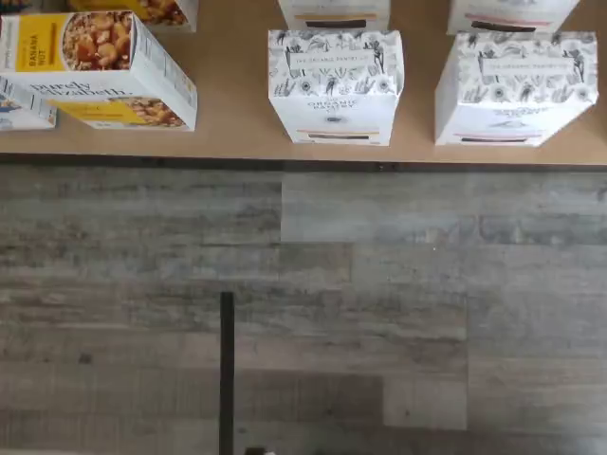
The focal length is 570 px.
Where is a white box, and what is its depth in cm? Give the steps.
Location: (336, 82)
Opposite edges: (269, 86), (402, 88)
Size in the image = √((402 - 269)² + (88 - 86)²) = 133 px
Actual size ≈ 12.3 cm
Depth = focal length × actual size / size in the image = 570 × 12.3 / 133 = 52.7 cm
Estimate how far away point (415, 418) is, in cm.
73.7
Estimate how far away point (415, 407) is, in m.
0.738
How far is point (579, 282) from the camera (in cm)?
73.1
